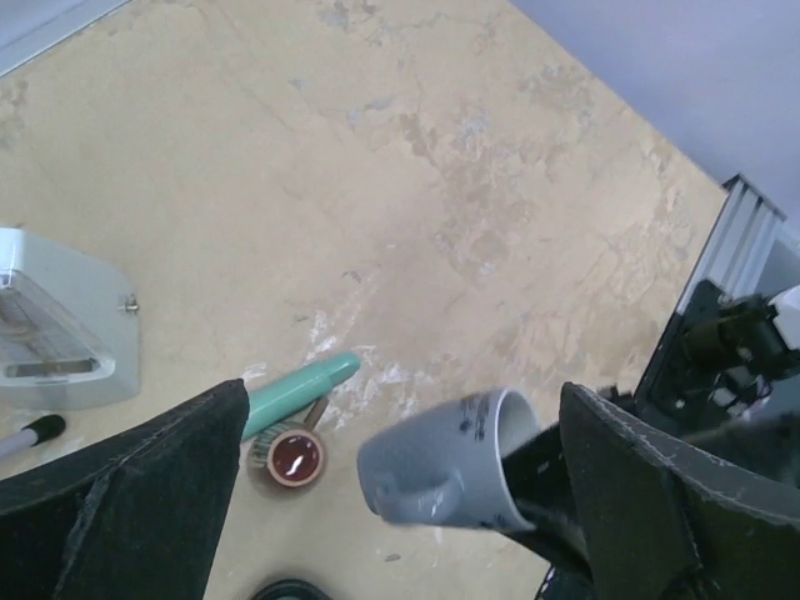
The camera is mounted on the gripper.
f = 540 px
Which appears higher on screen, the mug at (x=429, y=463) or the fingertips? the fingertips
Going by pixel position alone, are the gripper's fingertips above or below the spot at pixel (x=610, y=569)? above
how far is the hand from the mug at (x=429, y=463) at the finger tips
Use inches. around 4.6 inches
